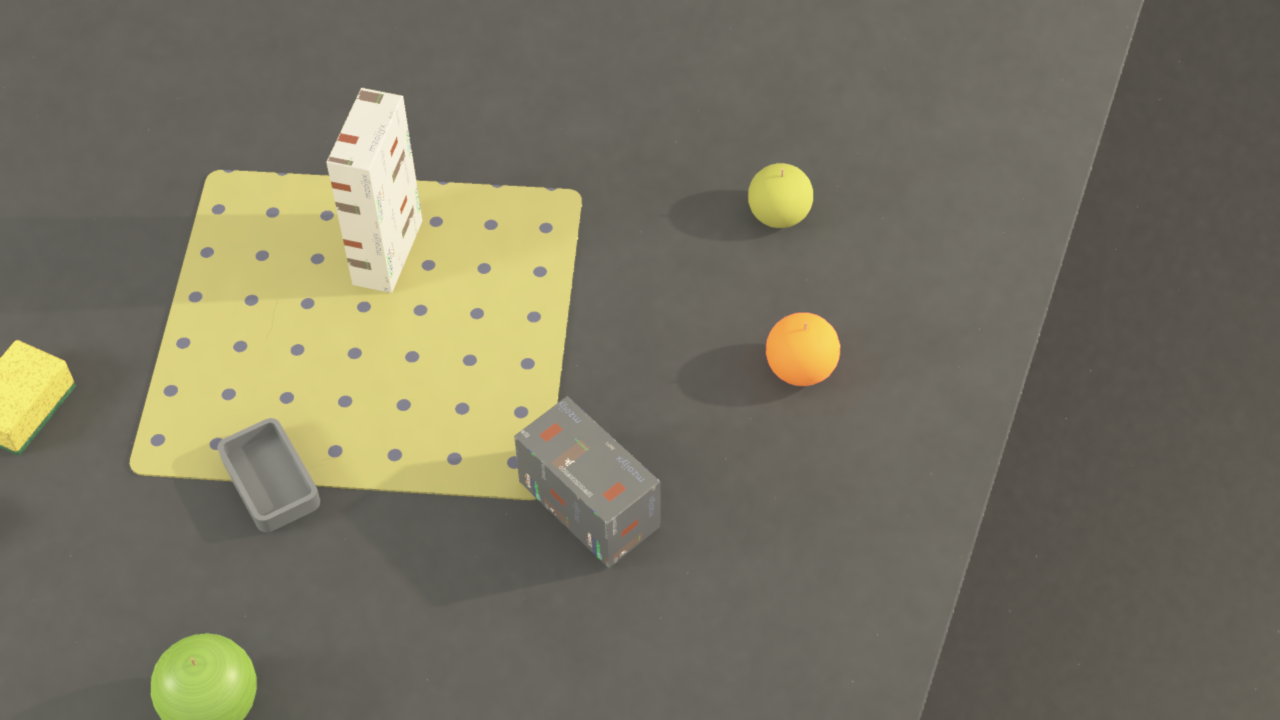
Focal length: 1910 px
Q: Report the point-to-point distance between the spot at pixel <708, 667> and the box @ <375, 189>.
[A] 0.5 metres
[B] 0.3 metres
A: [A] 0.5 metres
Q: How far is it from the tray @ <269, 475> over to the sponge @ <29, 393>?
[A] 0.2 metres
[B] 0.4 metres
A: [A] 0.2 metres
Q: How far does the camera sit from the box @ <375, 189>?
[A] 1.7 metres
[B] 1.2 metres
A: [A] 1.7 metres
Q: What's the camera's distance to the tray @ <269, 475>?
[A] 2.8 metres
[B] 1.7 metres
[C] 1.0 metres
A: [B] 1.7 metres
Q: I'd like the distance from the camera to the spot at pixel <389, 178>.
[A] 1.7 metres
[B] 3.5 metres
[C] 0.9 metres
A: [A] 1.7 metres
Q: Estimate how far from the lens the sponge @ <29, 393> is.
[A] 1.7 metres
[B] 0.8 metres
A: [A] 1.7 metres
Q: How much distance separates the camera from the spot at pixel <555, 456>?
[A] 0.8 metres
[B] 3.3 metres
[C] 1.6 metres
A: [C] 1.6 metres
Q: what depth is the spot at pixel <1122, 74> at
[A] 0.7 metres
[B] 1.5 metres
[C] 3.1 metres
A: [C] 3.1 metres
